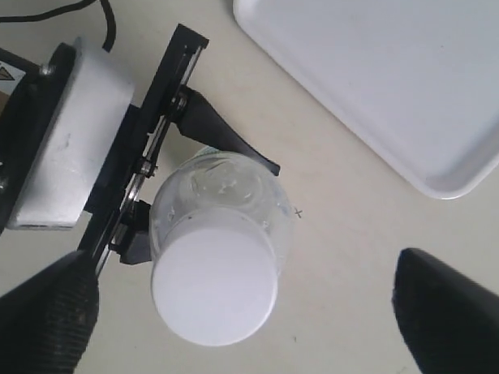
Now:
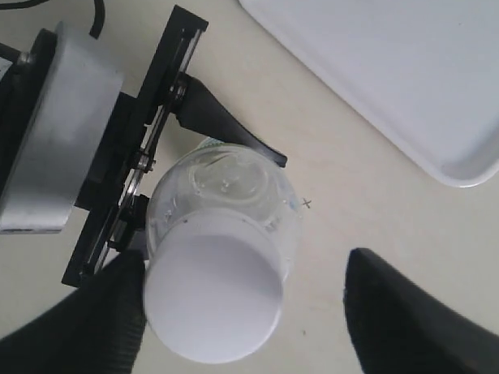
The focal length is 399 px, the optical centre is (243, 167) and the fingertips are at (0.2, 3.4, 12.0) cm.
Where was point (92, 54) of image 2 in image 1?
[108, 67]
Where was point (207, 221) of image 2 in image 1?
[209, 217]
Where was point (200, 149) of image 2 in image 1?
[200, 156]
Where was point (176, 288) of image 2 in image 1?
[180, 276]
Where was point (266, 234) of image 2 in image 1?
[262, 231]
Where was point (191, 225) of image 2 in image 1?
[195, 221]
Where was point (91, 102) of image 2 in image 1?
[105, 110]
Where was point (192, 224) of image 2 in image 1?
[195, 220]
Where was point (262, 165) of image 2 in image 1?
[258, 172]
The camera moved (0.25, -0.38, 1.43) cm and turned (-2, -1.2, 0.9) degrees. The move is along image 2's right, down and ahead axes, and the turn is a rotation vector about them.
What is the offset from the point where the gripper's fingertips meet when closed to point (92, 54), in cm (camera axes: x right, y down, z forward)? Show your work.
In image 1: (108, 67)
Lens distortion: small
With the camera's turn undone = (108, 67) rotated by (2, 1.2, -0.9) degrees = (114, 55)
Disparity in x = 114 − 92 = 22 px
Pixels from centre = 114 − 243 = -129 px
Depth = (focal length × move right − pixels from centre × move ahead) ÷ disparity = (399 × 0.25 − (-129) × 1.43) ÷ 22 = (99.75 − (-184.47)) ÷ 22 = 284.22 ÷ 22 = 12.9 cm
Right of the camera = (x − centre x) × depth ÷ focal length = (92 − 243) × 12.9 ÷ 399 = -4.9 cm
Down from the camera = (y − centre y) × depth ÷ focal length = (54 − 167) × 12.9 ÷ 399 = -3.7 cm
Offset = (right, down, depth) − fingertips = (-4.9, -3.7, 12.9) − (0.2, 3.4, 12.0) = (-5.1, -7.1, 0.9) cm
Between the fingers? no
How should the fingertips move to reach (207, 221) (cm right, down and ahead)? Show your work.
In image 1: (209, 217)
Lens distortion: small
With the camera's turn undone = (209, 217) rotated by (2, 1.2, -0.9) degrees = (218, 203)
Disparity in y = 203 − 221 = -18 px
Pixels from centre = 203 − 167 = 36 px
Depth = (focal length × move down − pixels from centre × move ahead) ÷ disparity = (399 × (-0.38) − 36 × 1.43) ÷ (-18) = (-151.62 − 51.48) ÷ (-18) = -203.1 ÷ (-18) = 11.3 cm
Right of the camera = (x − centre x) × depth ÷ focal length = (207 − 243) × 11.3 ÷ 399 = -1.0 cm
Down from the camera = (y − centre y) × depth ÷ focal length = (221 − 167) × 11.3 ÷ 399 = 1.5 cm
Offset = (right, down, depth) − fingertips = (-1.0, 1.5, 11.3) − (0.2, 3.4, 12.0) = (-1.2, -1.9, -0.7) cm
Between the fingers? no
